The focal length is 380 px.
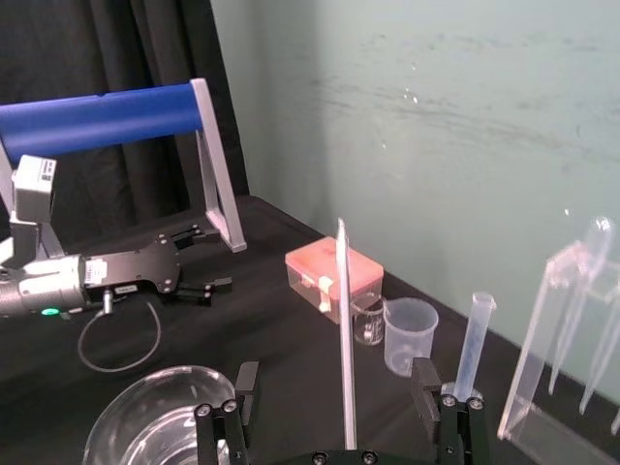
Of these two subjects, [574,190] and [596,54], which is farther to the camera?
[574,190]

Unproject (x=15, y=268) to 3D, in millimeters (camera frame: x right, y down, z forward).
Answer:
(-277, 28, 350)

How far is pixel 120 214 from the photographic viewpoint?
1.171 metres

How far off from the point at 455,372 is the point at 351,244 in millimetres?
724

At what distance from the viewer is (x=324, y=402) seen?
1.286ft

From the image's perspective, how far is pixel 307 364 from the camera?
0.437 meters

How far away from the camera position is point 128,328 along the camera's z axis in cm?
50.5

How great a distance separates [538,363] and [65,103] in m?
0.624

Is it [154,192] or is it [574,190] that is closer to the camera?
[574,190]

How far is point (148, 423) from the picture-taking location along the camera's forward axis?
0.921 feet

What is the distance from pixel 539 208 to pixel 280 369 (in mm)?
498

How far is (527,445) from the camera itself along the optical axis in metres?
0.334

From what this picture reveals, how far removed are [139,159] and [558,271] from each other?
41.37 inches

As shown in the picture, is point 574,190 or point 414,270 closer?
point 574,190

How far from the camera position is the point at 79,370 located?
1.466ft

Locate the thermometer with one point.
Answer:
(344, 320)

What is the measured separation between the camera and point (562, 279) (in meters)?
0.257

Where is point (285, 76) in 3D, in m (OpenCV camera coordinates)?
(-0.083, -0.473, 1.105)
